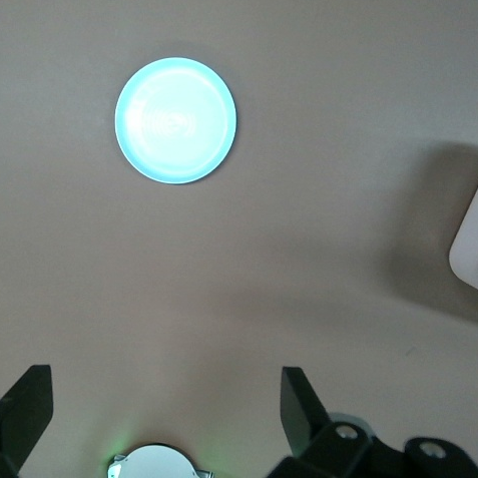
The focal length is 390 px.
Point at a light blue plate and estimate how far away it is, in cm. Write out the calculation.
Pixel: (174, 107)
Endpoints: (175, 58), (175, 183)
Size in the image = 183 - 58 = 125 px
Physical size ≈ 18.5 cm
Depth = focal length · physical size / size in the image = 390 · 18.5 / 125 = 57.7 cm
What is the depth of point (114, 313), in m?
0.674
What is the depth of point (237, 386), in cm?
68.1
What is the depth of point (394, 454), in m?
0.103
